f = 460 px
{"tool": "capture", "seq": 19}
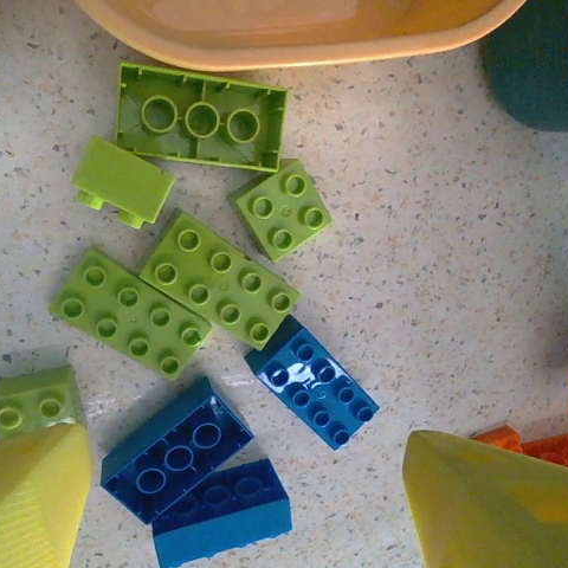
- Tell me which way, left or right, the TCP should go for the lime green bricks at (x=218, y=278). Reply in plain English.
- Relative to the gripper, the lime green bricks at (x=218, y=278) are on the left.
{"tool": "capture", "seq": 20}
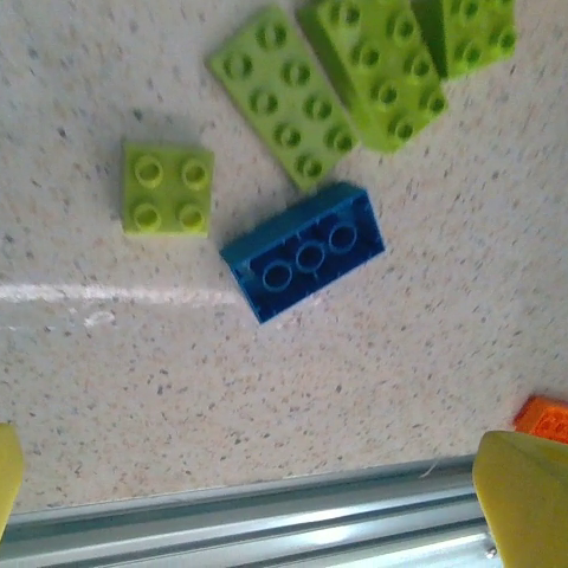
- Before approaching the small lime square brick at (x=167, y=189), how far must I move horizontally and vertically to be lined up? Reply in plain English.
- In the plane normal to the approach direction, the tool must move to align with the small lime square brick at (x=167, y=189) by 2.9 centimetres left and 2.8 centimetres up.
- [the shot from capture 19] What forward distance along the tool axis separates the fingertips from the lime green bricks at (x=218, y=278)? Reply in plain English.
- The along-axis distance from the fingertips to the lime green bricks at (x=218, y=278) works out to 10.4 centimetres.
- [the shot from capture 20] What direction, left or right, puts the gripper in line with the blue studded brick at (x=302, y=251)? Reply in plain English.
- Compared with the jaws, the blue studded brick at (x=302, y=251) is off to the right.
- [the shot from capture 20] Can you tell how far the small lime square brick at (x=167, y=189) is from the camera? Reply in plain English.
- Looking through the camera, the small lime square brick at (x=167, y=189) is about 16.4 centimetres away.
